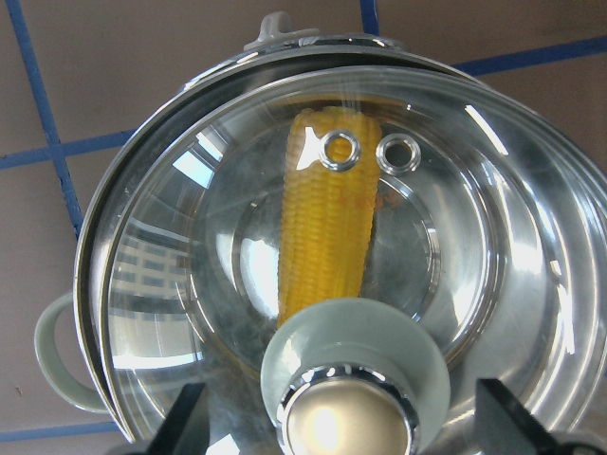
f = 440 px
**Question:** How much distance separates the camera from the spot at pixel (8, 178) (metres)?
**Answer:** 0.334 metres or so.

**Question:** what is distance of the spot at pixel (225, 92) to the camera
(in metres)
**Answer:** Estimated at 0.182 metres.

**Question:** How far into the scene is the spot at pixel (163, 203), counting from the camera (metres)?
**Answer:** Maybe 0.212 metres.

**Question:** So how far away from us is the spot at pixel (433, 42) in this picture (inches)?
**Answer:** 11.2 inches from the camera.

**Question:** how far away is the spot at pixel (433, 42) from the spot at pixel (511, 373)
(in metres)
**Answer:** Looks like 0.206 metres.

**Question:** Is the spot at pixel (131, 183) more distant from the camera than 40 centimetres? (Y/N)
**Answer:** N

